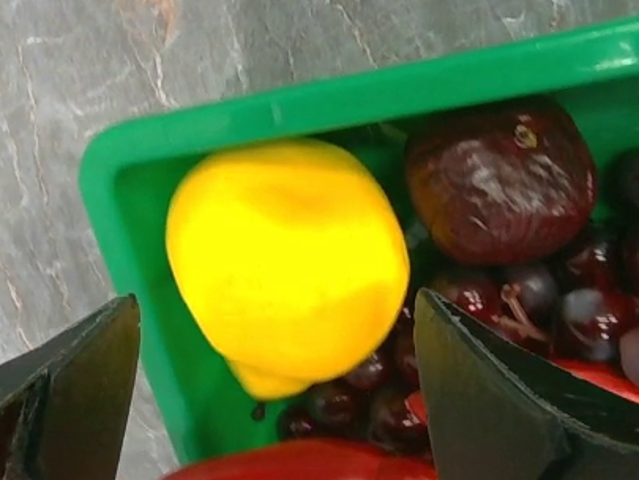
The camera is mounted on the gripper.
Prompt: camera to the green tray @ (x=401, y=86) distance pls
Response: About 14 cm.

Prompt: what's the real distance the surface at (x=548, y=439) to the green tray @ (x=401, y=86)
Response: About 9 cm.

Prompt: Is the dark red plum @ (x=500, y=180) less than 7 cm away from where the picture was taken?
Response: No.

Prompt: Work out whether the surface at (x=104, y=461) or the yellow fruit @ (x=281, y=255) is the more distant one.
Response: The yellow fruit @ (x=281, y=255).

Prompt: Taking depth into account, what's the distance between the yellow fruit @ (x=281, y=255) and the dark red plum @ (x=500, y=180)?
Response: About 6 cm.

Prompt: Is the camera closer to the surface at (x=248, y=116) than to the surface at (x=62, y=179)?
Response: Yes.

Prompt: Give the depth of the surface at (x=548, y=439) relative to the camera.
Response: About 8 cm.

